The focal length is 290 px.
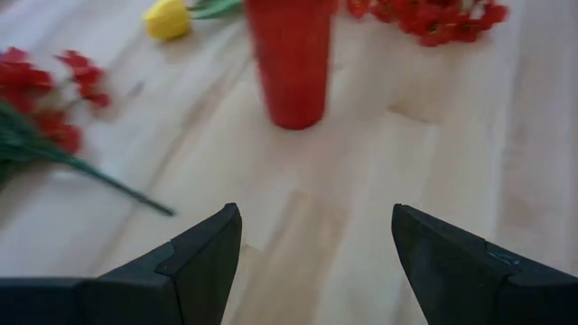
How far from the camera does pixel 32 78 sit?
25.5 cm

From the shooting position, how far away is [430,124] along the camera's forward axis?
0.756 ft

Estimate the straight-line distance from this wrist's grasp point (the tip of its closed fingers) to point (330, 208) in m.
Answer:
0.10

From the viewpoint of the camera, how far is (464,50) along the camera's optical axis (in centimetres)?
26.5

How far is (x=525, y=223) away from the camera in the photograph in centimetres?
19.0

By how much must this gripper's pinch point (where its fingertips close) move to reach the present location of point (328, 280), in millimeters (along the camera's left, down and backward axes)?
(-13, 52, -71)

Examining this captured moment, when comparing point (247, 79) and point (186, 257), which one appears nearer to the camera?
point (186, 257)

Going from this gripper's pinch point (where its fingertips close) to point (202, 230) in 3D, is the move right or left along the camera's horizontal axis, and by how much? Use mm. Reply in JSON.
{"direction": "left", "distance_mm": 35}

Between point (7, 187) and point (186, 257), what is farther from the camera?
point (7, 187)

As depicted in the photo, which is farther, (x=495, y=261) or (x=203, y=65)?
(x=203, y=65)

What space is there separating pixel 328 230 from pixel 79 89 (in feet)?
0.80

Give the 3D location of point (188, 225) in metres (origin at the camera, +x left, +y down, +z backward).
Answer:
(0.072, 0.042, -0.203)

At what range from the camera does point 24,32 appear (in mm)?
314

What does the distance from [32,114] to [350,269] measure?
271mm

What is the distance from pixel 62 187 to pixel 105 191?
0.117 feet

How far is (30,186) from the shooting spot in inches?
8.82

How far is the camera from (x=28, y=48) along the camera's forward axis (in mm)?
302

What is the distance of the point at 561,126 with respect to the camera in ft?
0.73

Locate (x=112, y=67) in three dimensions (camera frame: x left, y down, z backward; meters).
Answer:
(0.174, -0.095, -0.282)

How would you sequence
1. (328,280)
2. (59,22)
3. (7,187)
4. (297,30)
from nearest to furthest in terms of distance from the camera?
(297,30) < (328,280) < (7,187) < (59,22)

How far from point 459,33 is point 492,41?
1.26 inches

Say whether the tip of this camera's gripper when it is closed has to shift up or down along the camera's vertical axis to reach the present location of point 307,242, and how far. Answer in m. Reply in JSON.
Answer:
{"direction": "down", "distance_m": 0.032}

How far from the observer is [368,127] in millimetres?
232

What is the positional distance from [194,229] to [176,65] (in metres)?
0.24

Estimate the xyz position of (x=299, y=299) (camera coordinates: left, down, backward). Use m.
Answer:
(-0.005, 0.081, -0.177)

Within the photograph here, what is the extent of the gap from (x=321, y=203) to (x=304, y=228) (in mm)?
21

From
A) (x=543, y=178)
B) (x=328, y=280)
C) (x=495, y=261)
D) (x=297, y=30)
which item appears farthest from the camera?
(x=543, y=178)
